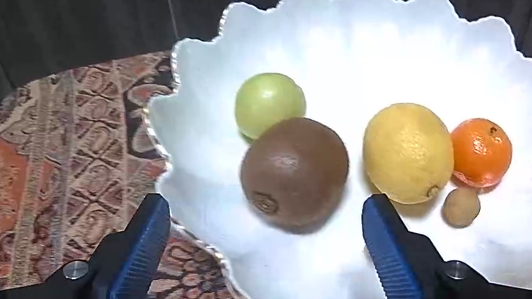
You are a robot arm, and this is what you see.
Give me the width of the kiwi, please. Answer in centimeters. -> 5.7 cm.
Work out how far the white scalloped bowl is from the camera's viewpoint. Answer in centimeters. -> 29.5 cm.
